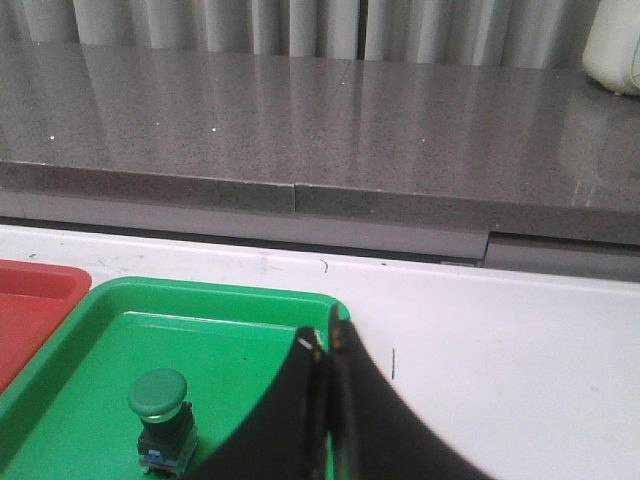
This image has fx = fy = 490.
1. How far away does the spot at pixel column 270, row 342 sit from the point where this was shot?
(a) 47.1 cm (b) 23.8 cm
a
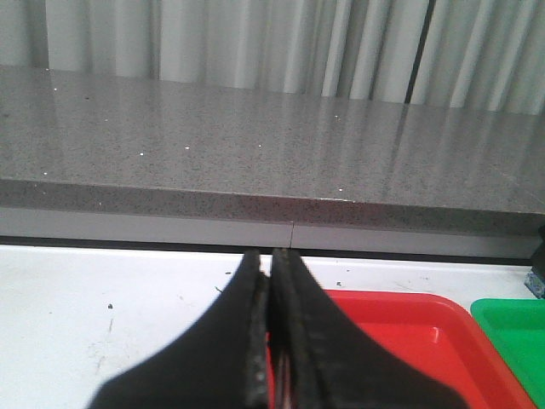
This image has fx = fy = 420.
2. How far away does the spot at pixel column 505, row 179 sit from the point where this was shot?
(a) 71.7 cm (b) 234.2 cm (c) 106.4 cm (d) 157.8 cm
a
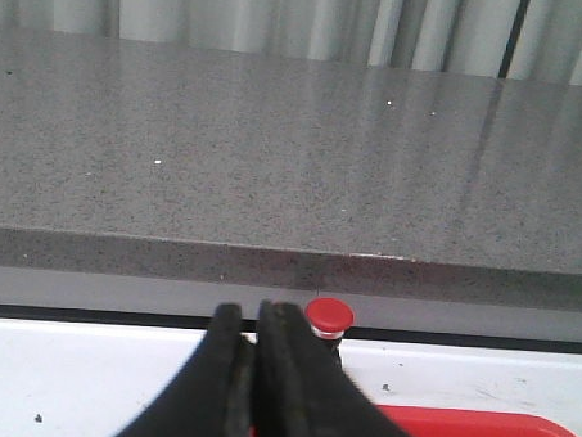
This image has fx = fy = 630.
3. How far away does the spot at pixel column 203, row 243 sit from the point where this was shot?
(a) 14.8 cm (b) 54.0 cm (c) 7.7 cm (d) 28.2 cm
b
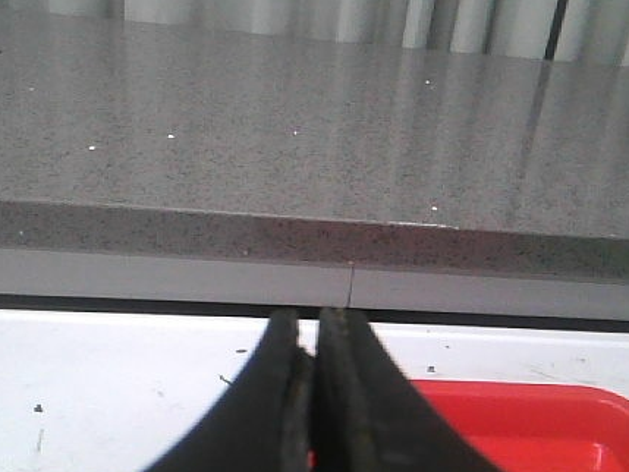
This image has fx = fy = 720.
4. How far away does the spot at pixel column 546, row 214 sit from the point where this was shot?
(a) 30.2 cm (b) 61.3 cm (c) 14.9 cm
b
